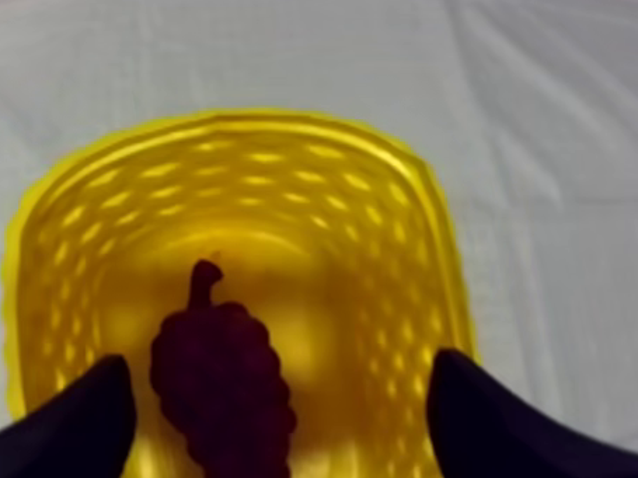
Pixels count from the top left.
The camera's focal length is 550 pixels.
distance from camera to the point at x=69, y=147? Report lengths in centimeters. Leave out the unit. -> 30.4
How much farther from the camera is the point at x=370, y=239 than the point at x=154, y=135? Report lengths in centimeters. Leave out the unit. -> 6.3
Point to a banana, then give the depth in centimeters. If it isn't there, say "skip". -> skip
